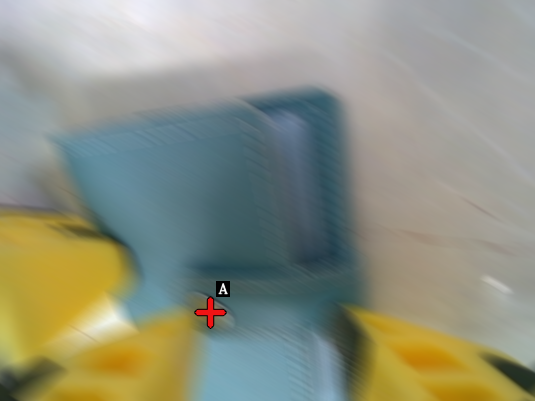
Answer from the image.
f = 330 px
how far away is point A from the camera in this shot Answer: 4 inches
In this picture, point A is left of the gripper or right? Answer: left
